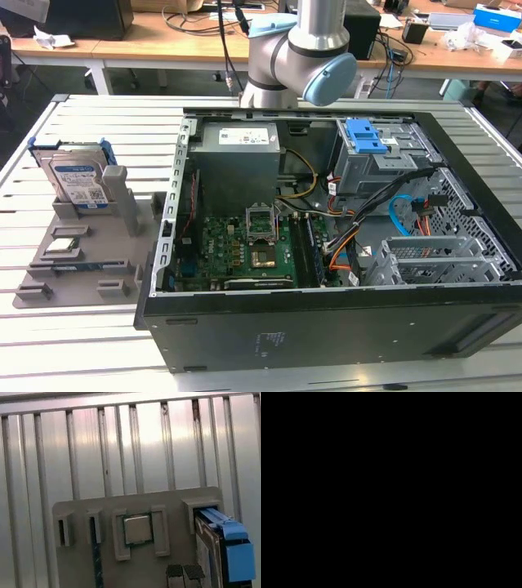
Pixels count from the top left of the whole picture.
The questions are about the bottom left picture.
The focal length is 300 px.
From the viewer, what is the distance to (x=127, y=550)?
1.205 ft

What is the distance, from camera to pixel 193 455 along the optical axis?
372 millimetres

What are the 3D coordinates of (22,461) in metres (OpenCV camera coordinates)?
(-0.134, -0.037, 0.388)

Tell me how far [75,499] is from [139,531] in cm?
8.7

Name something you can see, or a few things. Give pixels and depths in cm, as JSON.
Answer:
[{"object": "blue caddy", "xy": [237, 558], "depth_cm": 21.6}]

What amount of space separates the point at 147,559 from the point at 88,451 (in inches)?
6.00

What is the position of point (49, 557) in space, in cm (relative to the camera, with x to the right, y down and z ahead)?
(-9.9, 8.2, 39.2)

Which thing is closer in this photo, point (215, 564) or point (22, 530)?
point (215, 564)

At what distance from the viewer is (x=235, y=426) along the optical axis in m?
0.37

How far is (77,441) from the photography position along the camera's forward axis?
0.38m

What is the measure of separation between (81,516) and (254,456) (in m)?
0.23

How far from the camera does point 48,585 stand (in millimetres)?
394

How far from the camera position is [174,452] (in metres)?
0.37

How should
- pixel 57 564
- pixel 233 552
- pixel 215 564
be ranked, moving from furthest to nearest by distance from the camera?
pixel 57 564 → pixel 215 564 → pixel 233 552

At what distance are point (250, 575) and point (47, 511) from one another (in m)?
0.26

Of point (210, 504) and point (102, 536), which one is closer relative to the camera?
point (210, 504)

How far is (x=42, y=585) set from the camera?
394 mm

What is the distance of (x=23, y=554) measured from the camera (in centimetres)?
39.3
